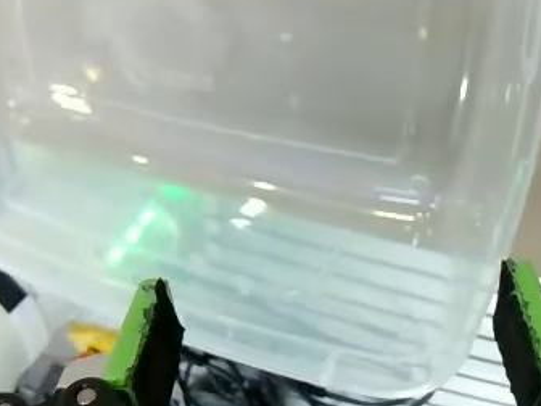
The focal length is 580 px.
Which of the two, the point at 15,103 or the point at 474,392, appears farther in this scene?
the point at 474,392

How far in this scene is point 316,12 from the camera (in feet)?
0.806

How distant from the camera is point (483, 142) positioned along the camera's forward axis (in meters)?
0.249

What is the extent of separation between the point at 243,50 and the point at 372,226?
11.1cm

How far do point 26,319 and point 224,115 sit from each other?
25.4cm

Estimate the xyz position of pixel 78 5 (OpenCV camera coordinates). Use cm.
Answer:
(-10.7, -10.5, 29.6)

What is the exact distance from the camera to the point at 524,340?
110mm

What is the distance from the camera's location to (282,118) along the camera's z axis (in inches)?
11.19

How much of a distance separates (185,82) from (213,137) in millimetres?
33

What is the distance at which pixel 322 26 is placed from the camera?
0.248 metres

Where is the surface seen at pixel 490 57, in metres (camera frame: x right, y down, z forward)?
(0.091, -0.060, 0.226)

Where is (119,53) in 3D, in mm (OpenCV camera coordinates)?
(-82, -79, 303)

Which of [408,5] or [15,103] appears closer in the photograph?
[408,5]

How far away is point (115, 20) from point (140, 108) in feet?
0.171

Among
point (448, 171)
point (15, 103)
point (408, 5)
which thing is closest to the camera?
point (408, 5)

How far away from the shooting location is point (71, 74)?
12.81 inches

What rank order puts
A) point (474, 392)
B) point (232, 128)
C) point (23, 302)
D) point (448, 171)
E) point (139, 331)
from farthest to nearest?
point (474, 392) > point (23, 302) > point (232, 128) > point (448, 171) > point (139, 331)

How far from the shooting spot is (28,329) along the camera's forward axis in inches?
17.02

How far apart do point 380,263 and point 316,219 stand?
4.2 cm

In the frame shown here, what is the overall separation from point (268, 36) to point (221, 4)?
0.089 feet

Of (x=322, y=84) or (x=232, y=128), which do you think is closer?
(x=322, y=84)

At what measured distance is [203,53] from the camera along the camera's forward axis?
281 mm

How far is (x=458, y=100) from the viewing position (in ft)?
0.796
